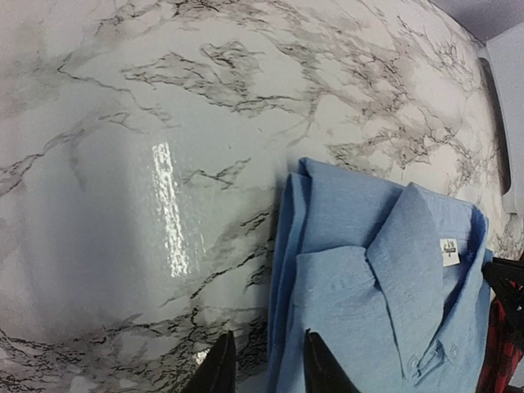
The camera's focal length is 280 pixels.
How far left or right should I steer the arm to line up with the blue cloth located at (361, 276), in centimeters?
Right 4 centimeters

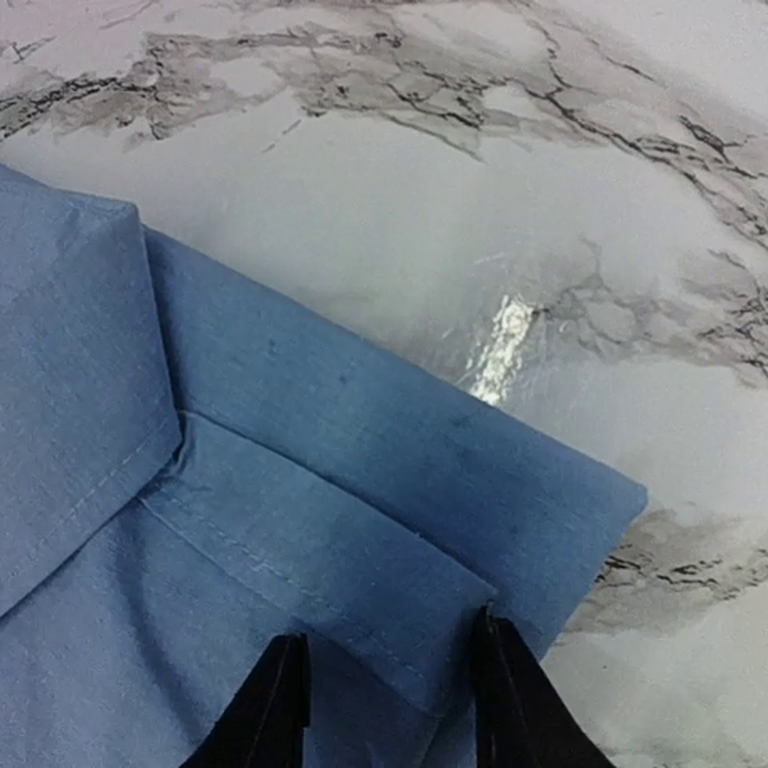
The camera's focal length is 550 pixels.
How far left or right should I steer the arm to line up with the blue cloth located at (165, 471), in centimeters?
Left 4 centimeters

